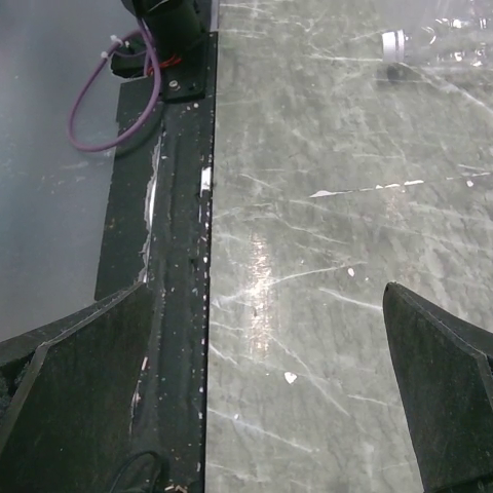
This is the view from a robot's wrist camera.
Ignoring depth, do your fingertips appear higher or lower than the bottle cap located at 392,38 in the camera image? In the camera image, the fingertips appear lower than the bottle cap located at 392,38.
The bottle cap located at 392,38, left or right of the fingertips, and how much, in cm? Looks like 12 centimeters to the right.
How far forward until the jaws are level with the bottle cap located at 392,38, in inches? Around 14 inches to go.
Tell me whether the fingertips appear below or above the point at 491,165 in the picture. The fingertips appear below the point at 491,165 in the picture.
